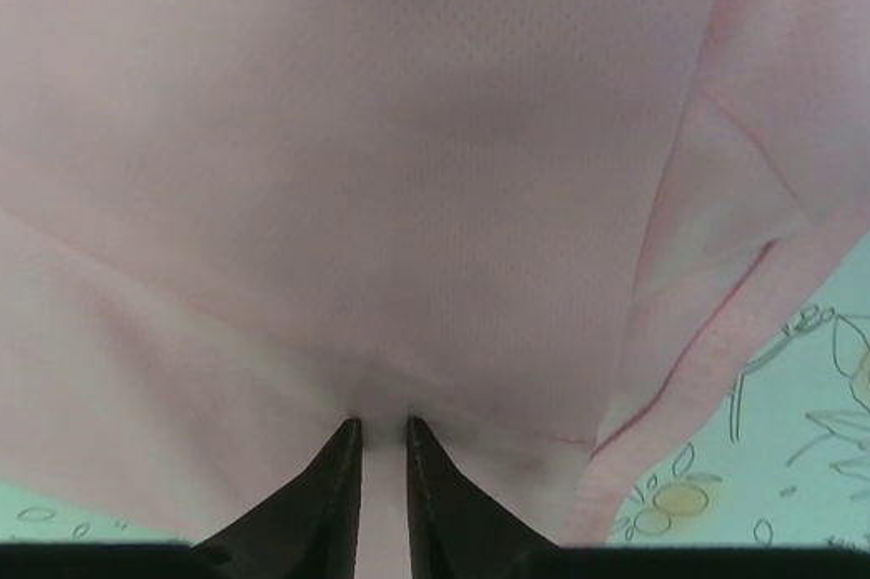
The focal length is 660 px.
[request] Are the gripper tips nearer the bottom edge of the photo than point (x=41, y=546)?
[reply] no
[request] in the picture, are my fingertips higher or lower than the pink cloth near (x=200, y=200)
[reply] lower
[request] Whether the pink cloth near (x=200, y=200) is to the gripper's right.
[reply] no
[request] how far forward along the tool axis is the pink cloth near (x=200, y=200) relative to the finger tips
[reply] about 19 mm
